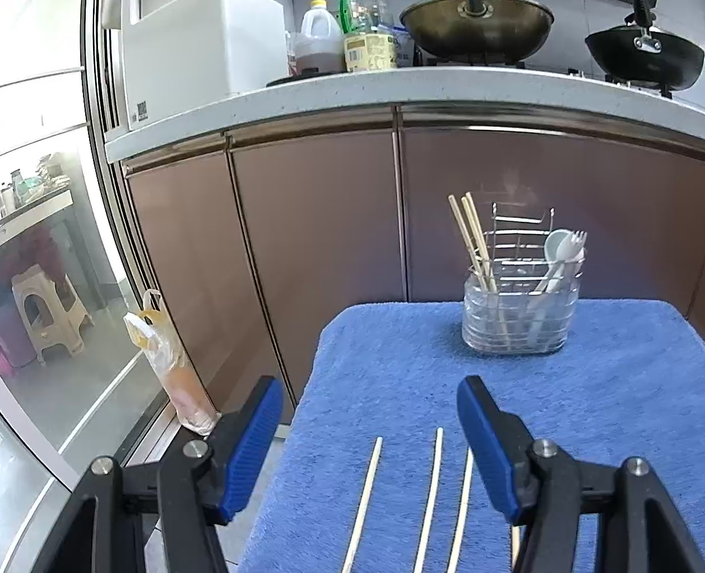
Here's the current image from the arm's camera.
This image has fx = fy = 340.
(1) In three-dimensional space, how far apart are the blue-towelled desk at (625, 389) and the surface at (583, 90)? (Unit: m)
Solution: 0.377 meters.
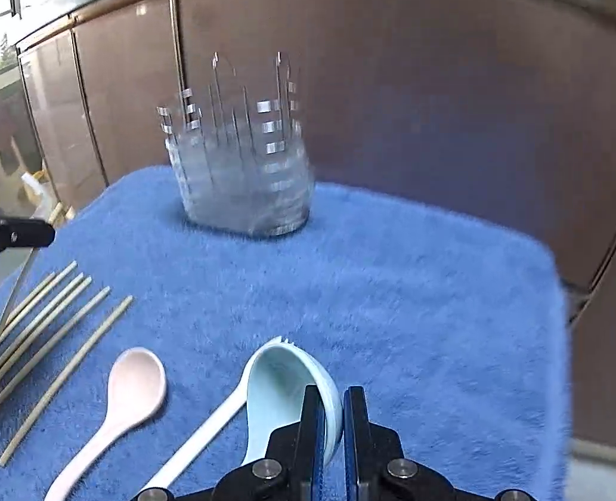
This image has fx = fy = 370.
(2) In three-dimensional space, how far apart are the surface at (610, 485) and the blue towel at (445, 300)? (Unit: m)
Solution: 0.737 meters.
